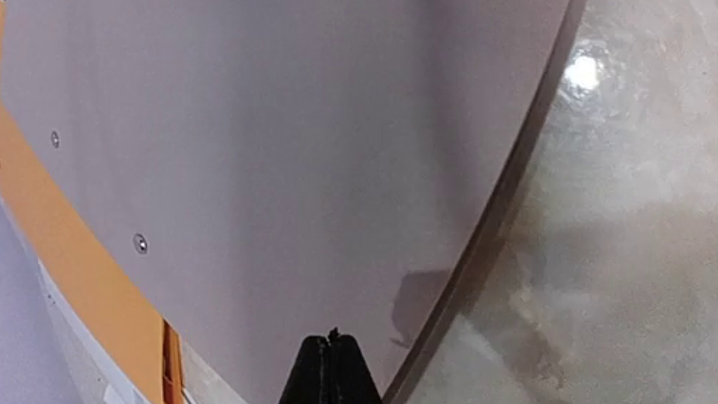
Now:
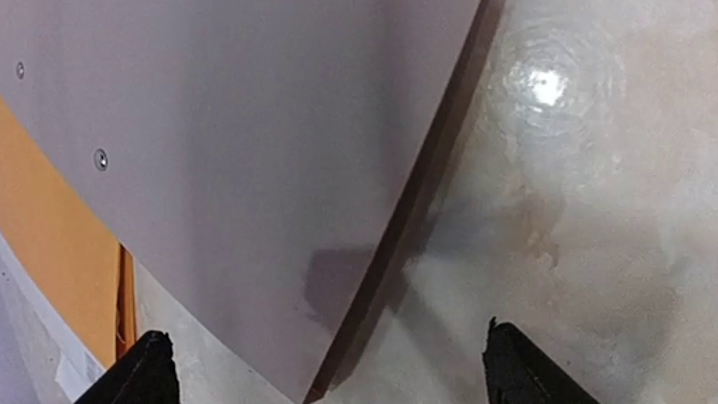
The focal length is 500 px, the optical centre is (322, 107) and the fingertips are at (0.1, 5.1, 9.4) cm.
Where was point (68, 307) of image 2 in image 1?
[113, 345]
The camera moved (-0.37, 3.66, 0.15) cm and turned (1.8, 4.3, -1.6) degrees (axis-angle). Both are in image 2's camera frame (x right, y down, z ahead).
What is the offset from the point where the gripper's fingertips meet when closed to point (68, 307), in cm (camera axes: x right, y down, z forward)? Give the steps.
Same point in image 1: (113, 345)
Lens distortion: too large to triangulate
Depth by eye: about 25.1 cm
Right of the camera: about -14.9 cm
Down from the camera: about 11.7 cm
Offset = (right, down, depth) - fingertips = (-14.9, 11.7, 25.1) - (0.1, 5.1, 9.4) = (-15.0, 6.6, 15.7) cm
Is that point where the fingertips would close? no
